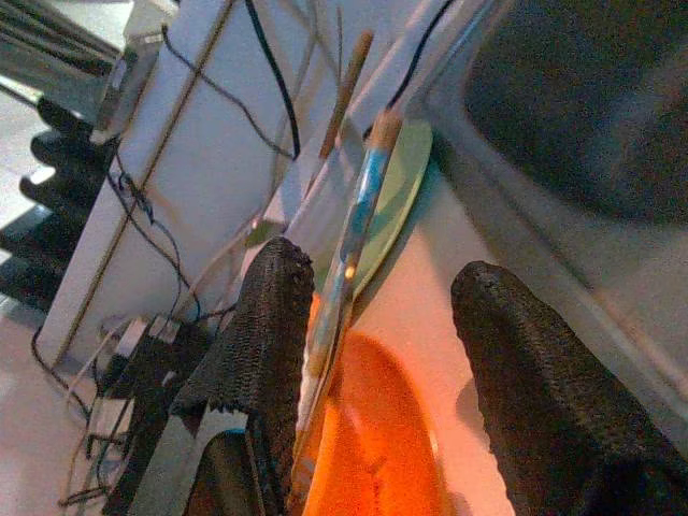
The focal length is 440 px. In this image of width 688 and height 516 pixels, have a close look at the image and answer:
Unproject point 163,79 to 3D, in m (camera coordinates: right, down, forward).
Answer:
(-0.189, -0.190, 0.441)

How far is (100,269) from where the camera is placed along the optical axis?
0.58 m

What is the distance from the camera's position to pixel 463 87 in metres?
0.34

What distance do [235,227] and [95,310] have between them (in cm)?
27.1

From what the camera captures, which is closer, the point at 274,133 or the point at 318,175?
the point at 318,175

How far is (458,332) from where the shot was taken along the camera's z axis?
0.10 m

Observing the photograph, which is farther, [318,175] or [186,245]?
[186,245]

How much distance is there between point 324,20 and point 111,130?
24.2 centimetres

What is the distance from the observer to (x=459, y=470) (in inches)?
6.00

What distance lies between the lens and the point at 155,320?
0.58m

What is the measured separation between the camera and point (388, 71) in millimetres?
450

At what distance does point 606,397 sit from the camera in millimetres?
62

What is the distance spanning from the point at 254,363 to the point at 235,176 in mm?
470

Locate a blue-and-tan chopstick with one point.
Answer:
(360, 205)

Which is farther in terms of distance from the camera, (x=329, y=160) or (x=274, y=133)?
(x=274, y=133)

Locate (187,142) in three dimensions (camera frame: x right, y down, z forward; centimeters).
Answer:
(-18.0, -13.6, 48.5)

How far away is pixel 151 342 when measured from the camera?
1.823ft

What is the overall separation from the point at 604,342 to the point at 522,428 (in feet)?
0.24
